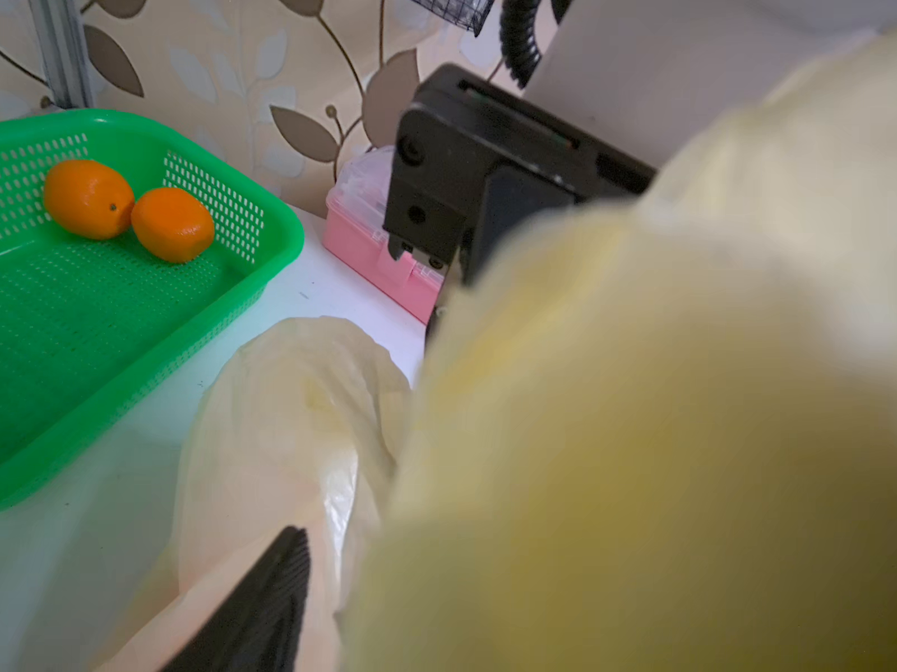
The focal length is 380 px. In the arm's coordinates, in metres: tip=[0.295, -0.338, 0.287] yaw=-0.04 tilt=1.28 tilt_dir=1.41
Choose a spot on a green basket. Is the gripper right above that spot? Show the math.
Green basket: at (37, 325)
Spot straight below the gripper: (283, 669)
Offset right in the picture ≈ -0.276 m
Offset up in the picture ≈ 0.214 m
Picture right, in the arm's axes = (cos(yaw), sin(yaw)) = (cos(-0.04), sin(-0.04)) = (0.999, -0.040)
Picture up, in the arm's axes = (-sin(yaw), cos(yaw)) = (0.040, 0.999)
Move = offset right × picture right + offset up × picture up = -0.276 × (0.999, -0.040) + 0.214 × (0.040, 0.999) = (-0.267, 0.225) m
Target = tip + move = (0.295, -0.338) + (-0.267, 0.225) = (0.028, -0.113) m
Distance to move = √((-0.267)² + 0.225²) = 0.349 m
Lined up (within 0.02 m)? 0.349 ≥ 0.02, so no
